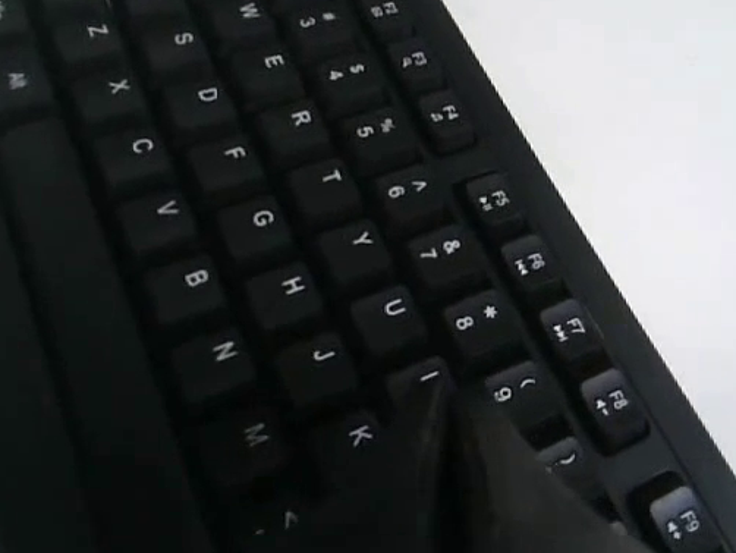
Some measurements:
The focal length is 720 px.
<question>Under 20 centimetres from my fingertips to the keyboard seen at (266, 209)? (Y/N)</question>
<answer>Y</answer>
